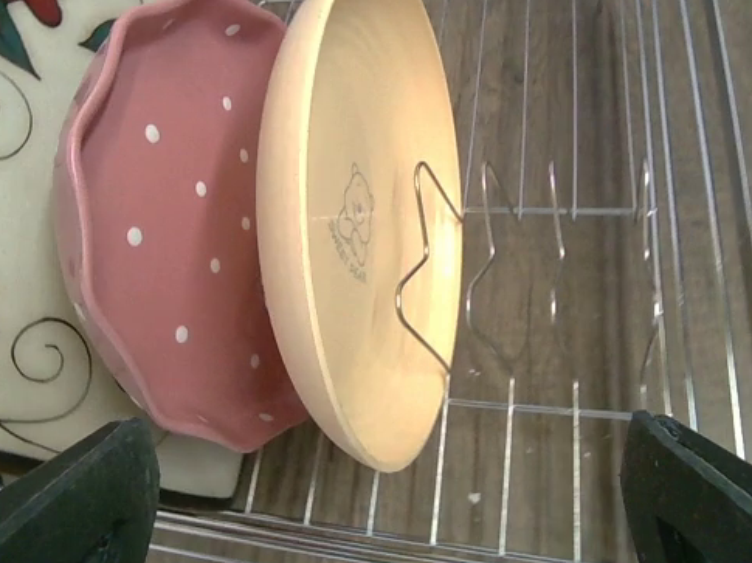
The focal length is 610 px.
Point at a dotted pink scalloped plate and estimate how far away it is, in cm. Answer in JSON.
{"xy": [154, 191], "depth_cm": 23.0}
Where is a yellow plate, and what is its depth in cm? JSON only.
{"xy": [357, 112], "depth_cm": 25.3}
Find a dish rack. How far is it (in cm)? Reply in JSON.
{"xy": [616, 298], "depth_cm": 32.6}
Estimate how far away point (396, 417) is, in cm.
25.7
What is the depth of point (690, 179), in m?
0.353
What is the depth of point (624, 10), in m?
0.425
